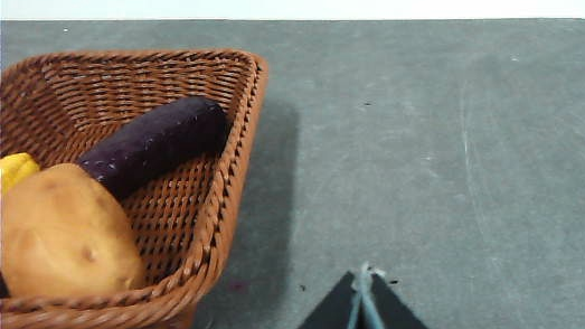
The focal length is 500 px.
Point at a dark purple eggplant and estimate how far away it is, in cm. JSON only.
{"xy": [187, 128], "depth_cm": 35.2}
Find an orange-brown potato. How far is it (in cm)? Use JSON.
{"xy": [68, 245], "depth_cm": 22.4}
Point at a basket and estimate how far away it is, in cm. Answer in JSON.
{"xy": [65, 100], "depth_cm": 39.9}
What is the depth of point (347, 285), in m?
0.12
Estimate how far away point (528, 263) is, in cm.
31.1
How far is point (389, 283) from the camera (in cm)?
29.5
